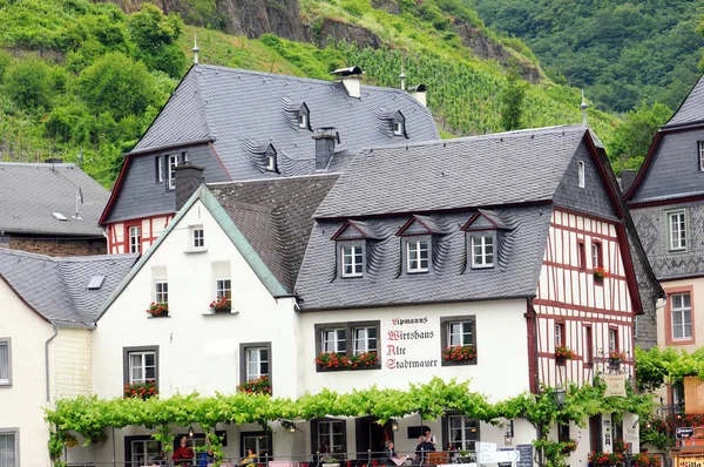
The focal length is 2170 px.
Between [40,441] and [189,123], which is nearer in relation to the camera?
[40,441]

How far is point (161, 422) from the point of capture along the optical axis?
5200 cm

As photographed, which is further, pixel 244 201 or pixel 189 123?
pixel 189 123

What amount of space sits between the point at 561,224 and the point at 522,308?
3241 millimetres

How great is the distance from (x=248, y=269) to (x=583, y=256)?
8.47 metres

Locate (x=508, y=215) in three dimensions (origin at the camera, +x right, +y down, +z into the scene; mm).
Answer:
(3734, -433, 51812)

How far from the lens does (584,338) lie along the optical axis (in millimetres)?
54000

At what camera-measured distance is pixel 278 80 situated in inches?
2793

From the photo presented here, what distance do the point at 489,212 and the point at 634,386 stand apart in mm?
7628

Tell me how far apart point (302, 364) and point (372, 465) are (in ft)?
11.0

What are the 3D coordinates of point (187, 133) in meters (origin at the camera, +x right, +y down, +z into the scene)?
(-5.14, -3.13, 67.75)

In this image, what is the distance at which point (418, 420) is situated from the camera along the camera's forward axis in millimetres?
51125

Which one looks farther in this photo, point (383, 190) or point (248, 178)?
point (248, 178)

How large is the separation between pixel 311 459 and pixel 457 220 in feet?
22.0

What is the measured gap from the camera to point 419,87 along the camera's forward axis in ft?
259

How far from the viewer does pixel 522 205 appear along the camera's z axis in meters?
51.8

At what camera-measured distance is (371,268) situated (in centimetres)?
5256

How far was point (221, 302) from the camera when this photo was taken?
53.0m

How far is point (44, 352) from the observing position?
53.1 meters

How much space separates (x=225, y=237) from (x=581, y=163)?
29.5 feet

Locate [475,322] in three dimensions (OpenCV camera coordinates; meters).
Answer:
(2.89, 2.07, 50.72)
